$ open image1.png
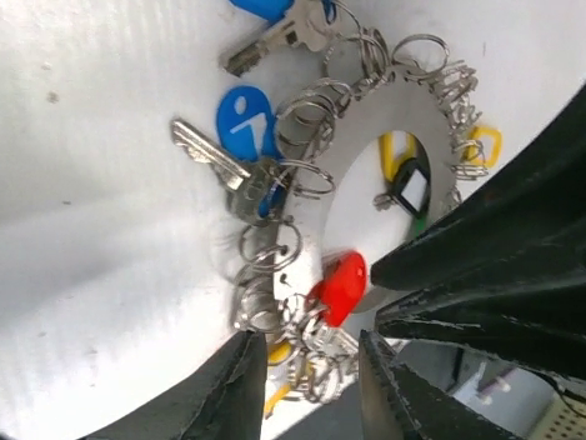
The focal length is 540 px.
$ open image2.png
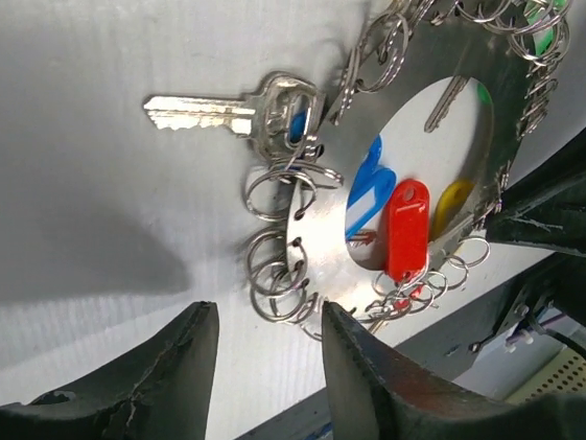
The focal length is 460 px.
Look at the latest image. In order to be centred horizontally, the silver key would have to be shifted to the left.
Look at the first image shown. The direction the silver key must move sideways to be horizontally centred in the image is right.
